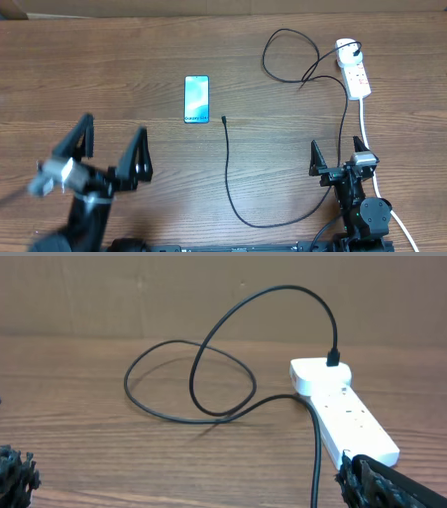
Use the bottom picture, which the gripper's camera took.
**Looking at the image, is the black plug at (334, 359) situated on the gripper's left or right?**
right

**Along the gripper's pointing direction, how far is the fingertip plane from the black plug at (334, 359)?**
approx. 0.298 m

